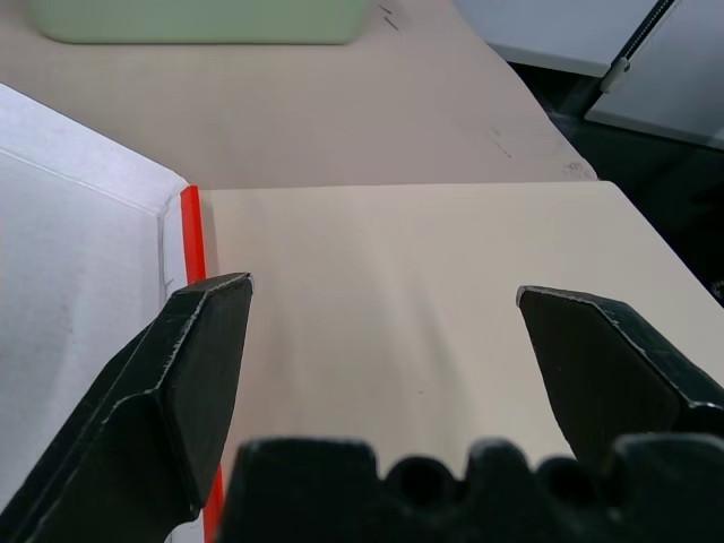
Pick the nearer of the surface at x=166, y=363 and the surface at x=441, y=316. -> surface at x=166, y=363
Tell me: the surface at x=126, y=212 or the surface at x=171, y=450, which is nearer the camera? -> surface at x=171, y=450
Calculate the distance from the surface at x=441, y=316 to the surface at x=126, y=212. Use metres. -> 0.147
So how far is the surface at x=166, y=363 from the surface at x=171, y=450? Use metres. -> 0.012
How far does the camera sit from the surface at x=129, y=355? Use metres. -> 0.063
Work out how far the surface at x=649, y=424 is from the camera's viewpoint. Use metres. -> 0.062
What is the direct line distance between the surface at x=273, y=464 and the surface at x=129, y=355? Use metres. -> 0.029
